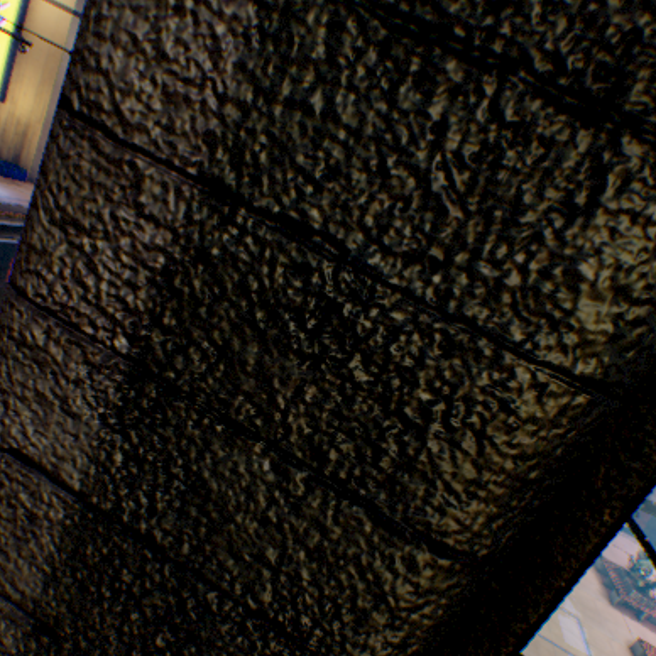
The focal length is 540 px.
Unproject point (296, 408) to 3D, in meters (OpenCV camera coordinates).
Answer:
(-0.07, 0.17, 1.10)

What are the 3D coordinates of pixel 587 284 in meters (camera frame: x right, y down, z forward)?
(0.44, -0.07, 0.96)

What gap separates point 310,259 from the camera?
1.07 m

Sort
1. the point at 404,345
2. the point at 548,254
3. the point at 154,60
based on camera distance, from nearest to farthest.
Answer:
the point at 548,254, the point at 404,345, the point at 154,60

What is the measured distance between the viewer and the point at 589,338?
97cm

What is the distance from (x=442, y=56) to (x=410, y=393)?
0.58 m

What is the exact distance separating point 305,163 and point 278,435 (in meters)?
0.53

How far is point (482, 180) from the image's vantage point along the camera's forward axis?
0.98 meters

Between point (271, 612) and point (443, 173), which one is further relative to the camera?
point (271, 612)

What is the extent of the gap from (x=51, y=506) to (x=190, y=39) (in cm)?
109

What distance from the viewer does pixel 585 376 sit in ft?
3.23

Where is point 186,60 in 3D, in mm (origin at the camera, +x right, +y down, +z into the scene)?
(-270, -494, 1092)

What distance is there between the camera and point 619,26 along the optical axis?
921 millimetres

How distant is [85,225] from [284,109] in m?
0.49

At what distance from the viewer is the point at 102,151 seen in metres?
1.15

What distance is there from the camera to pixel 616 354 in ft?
3.23

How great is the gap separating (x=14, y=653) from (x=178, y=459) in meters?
0.83

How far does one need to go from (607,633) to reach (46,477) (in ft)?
88.4

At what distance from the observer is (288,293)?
1.08m

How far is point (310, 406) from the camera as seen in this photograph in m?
1.09

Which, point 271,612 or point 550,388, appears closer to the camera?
point 550,388

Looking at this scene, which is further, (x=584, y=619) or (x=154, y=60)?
(x=584, y=619)

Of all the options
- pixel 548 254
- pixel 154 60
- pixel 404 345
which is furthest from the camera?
pixel 154 60
